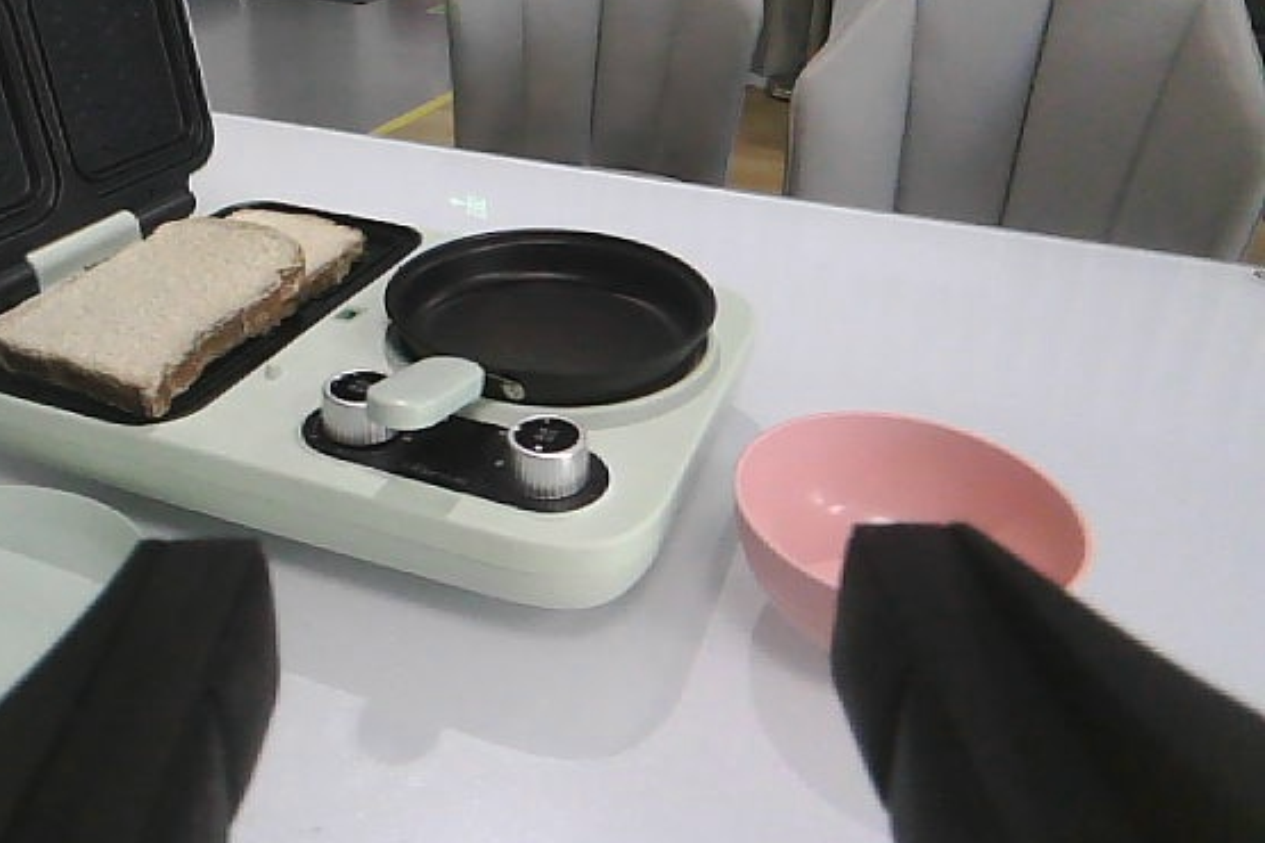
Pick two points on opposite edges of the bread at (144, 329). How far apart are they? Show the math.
True span ≈ 13.1 cm
Edges: (51, 381), (297, 246)
Span in pixels = √((297 - 51)² + (381 - 246)²) = 281 px
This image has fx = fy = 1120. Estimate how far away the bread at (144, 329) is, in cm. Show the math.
Distance = focal length × true span / span in pixels = 1120 × 13.1 / 281 = 52.2 cm
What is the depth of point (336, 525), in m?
0.448
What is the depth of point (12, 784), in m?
0.072
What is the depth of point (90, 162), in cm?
62.8
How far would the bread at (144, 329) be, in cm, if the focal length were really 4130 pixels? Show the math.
Distance = focal length × true span / span in pixels = 4130 × 13.1 / 281 = 192.5 cm
